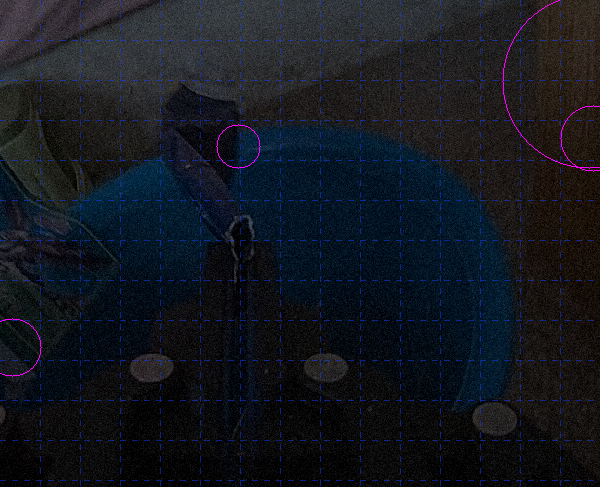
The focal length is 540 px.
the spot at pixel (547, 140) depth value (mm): 593
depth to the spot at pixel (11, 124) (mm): 793
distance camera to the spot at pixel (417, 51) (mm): 1234
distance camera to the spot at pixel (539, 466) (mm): 67
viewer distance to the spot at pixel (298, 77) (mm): 1206
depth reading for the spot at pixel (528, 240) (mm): 747
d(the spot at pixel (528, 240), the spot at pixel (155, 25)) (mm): 810
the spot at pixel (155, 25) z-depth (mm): 1000
